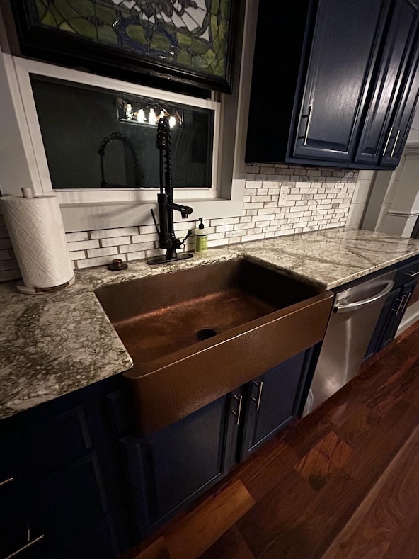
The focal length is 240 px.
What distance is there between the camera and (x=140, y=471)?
0.73 m

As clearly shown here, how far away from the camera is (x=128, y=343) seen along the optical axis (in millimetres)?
958

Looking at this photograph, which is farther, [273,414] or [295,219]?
[295,219]

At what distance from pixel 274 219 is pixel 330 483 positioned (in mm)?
1519

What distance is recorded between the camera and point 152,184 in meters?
1.23

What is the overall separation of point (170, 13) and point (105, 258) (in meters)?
1.01

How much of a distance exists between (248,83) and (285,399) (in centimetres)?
160

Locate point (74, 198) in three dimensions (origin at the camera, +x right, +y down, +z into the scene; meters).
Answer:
(-0.60, -0.36, 1.05)

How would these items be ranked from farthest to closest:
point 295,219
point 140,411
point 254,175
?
point 295,219
point 254,175
point 140,411

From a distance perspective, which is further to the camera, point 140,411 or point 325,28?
point 325,28

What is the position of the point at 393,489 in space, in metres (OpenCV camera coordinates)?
(0.89, 1.02, 1.19)

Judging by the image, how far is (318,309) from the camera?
1000 millimetres

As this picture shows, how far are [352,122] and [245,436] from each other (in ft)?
5.71

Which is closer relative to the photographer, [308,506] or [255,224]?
[308,506]

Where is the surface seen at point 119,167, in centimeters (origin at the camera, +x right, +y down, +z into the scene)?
(-43, -53, 112)

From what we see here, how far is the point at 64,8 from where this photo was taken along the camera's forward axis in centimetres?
76

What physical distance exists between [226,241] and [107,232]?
0.71 m

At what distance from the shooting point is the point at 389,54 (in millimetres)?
1350

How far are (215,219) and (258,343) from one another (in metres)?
0.82

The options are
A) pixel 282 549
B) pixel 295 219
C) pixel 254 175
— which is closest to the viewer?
pixel 282 549

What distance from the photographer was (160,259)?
120cm

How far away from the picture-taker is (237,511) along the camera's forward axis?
3.54 feet

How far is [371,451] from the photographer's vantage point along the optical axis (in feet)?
4.42
